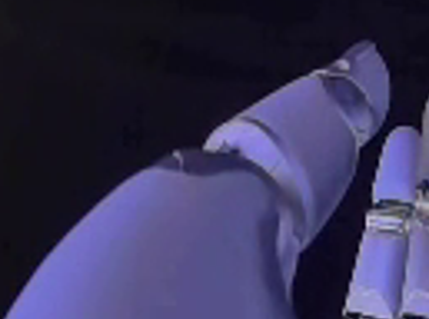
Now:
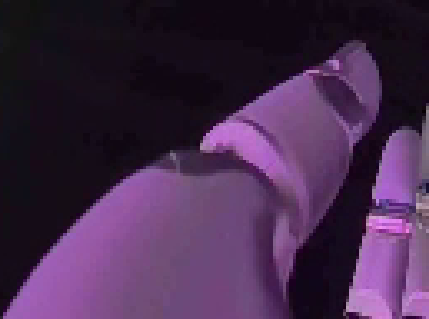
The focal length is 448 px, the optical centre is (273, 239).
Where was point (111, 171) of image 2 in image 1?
[118, 163]
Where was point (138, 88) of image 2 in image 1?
[147, 68]
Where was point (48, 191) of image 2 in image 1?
[60, 177]
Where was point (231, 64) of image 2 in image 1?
[240, 39]
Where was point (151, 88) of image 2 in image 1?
[160, 67]
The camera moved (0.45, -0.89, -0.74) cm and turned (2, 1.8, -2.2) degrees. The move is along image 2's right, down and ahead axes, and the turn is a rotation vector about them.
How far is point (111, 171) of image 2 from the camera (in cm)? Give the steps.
In image 1: (118, 163)
Lens distortion: too large to triangulate
Depth ≈ 70.7 cm
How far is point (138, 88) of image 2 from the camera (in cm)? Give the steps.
In image 1: (147, 68)
Lens distortion: too large to triangulate
Depth ≈ 75.3 cm
